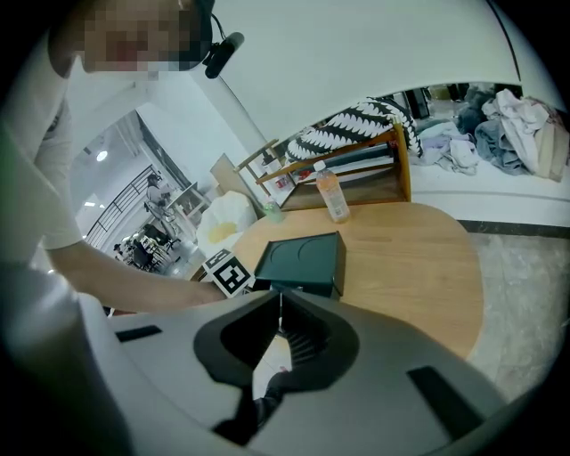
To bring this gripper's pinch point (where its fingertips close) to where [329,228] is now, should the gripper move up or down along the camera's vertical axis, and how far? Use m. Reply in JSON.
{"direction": "up", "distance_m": 0.050}

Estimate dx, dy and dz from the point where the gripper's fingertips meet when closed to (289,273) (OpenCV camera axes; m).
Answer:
(0.023, 0.068, 0.235)

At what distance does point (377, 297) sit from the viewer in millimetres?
239

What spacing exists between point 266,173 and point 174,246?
185.01 inches

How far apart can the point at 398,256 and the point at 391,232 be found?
0.082m

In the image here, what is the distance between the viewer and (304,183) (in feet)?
3.086

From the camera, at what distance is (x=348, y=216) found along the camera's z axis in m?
0.434

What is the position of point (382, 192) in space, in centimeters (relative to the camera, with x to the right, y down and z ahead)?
(38.8, -13.6, 44.6)

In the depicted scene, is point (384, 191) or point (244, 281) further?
point (384, 191)

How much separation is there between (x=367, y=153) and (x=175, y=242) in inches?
204.76

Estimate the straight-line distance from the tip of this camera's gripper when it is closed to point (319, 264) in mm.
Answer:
229

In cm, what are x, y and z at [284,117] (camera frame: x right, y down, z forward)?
(1.4, -80.1, 81.6)

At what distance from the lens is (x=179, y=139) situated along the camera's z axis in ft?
4.856

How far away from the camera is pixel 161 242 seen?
3.431 meters

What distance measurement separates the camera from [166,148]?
2.034m

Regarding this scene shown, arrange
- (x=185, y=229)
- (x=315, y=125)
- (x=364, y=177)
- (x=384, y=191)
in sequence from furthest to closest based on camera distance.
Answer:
(x=185, y=229) > (x=315, y=125) > (x=364, y=177) > (x=384, y=191)

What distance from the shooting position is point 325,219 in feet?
1.716

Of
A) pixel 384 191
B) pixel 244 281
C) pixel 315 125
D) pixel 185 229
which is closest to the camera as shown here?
pixel 244 281

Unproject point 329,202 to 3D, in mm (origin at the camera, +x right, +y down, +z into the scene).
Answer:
(147, -79, 411)

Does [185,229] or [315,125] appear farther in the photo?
[185,229]

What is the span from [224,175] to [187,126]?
761mm

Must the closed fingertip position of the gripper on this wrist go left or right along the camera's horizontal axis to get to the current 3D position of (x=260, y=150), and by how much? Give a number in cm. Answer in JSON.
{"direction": "left", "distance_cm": 12.5}

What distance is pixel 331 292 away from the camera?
0.854 ft

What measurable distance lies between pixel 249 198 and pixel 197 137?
961 millimetres

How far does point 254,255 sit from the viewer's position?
61.9 cm

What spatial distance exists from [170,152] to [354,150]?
3344 millimetres

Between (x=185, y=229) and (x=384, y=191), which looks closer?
(x=384, y=191)
